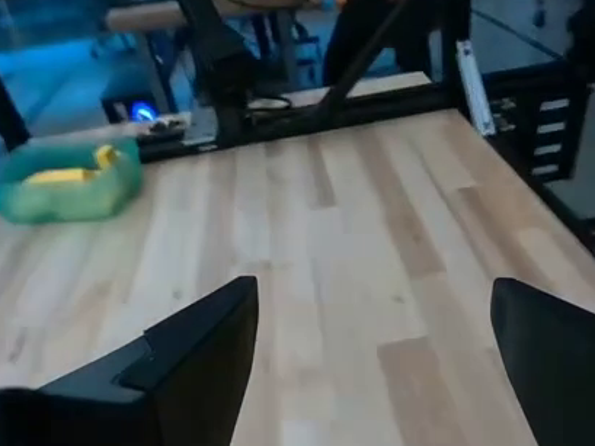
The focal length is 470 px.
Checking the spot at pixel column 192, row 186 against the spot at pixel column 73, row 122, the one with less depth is the spot at pixel column 192, row 186.
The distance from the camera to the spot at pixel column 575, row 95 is 75 cm.
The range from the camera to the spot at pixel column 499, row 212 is 52 cm.
